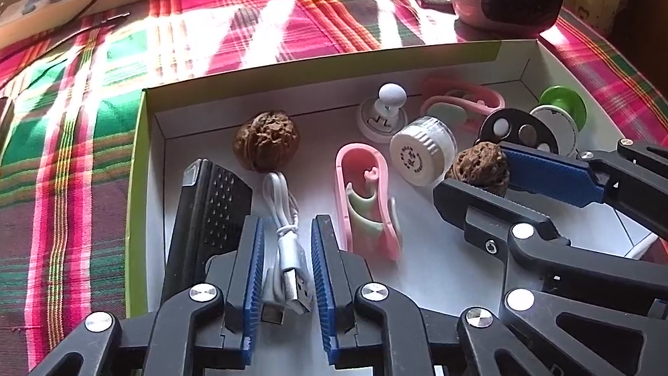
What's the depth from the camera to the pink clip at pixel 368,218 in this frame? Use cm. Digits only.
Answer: 12.8
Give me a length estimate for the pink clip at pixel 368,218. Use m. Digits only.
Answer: 0.047
